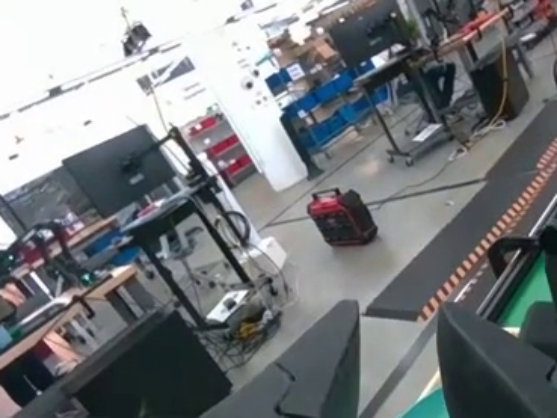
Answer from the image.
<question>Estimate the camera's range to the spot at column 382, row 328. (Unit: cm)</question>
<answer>257.0 centimetres.</answer>
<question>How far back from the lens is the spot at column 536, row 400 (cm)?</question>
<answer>5.8 centimetres.</answer>
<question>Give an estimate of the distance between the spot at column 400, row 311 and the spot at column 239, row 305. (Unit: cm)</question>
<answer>137.9 centimetres.</answer>
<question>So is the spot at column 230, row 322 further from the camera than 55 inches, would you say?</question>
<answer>Yes.</answer>
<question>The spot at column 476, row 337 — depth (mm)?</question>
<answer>80 millimetres.</answer>
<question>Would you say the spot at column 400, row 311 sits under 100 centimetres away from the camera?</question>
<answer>No.</answer>
